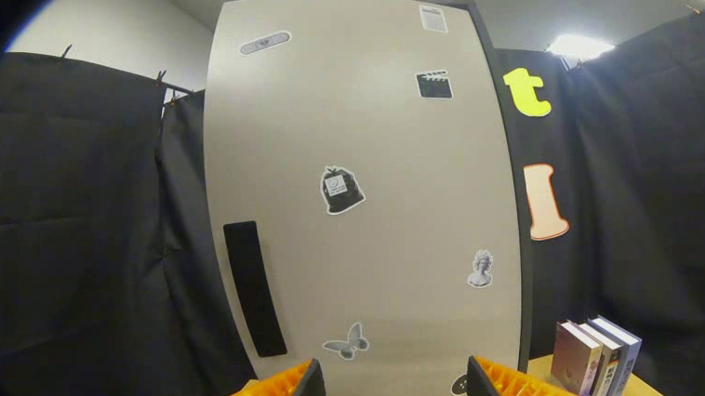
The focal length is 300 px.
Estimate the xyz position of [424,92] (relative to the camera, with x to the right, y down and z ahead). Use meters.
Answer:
(0.068, -0.124, 0.286)

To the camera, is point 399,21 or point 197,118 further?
point 197,118

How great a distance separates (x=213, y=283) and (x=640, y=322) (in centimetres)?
144.8

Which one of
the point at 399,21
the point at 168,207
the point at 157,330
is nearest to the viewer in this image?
the point at 399,21

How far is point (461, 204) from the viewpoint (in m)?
0.286

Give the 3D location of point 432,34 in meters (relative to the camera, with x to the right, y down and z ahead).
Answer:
(0.080, -0.216, 0.291)

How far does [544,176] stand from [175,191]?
1309mm

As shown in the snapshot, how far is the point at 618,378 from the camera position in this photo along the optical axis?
0.289m

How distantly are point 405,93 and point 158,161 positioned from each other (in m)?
1.117

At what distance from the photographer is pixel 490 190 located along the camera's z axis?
0.958 feet

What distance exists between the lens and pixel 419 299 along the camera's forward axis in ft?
0.900

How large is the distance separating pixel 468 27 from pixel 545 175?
2.636 ft

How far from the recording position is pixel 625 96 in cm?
68.3

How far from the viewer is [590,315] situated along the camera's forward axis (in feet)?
2.513

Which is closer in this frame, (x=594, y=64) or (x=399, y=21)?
(x=399, y=21)

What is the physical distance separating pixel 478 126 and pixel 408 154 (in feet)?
0.291

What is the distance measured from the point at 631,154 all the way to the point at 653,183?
0.465 ft

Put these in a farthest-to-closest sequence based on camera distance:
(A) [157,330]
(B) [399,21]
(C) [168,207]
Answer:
(C) [168,207] → (A) [157,330] → (B) [399,21]

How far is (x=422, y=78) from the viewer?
0.940ft

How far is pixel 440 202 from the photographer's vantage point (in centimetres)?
28.3

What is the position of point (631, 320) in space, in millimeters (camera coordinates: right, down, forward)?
(913, 437, 609)

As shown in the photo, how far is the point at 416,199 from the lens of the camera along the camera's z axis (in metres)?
0.279

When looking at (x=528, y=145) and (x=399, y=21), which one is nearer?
(x=399, y=21)
